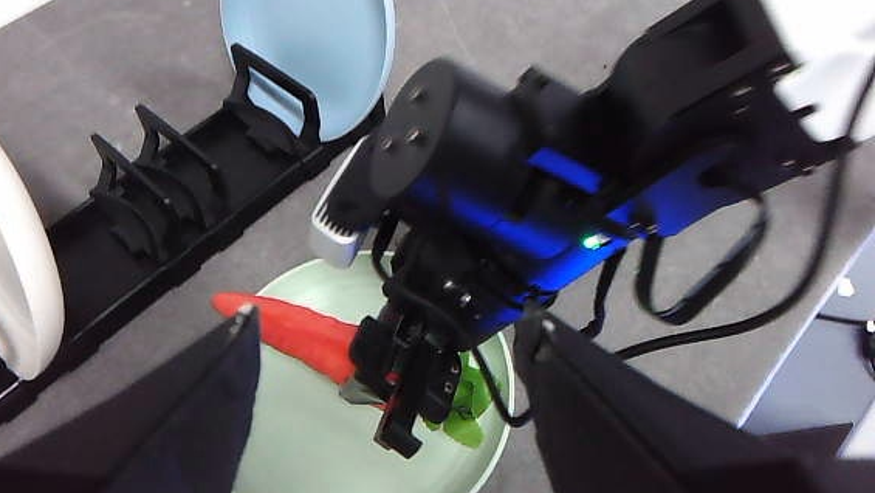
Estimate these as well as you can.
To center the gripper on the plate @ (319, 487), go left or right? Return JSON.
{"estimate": "left"}
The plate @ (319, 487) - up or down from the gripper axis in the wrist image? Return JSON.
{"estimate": "down"}
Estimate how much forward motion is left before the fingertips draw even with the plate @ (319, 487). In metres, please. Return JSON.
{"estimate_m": 0.223}
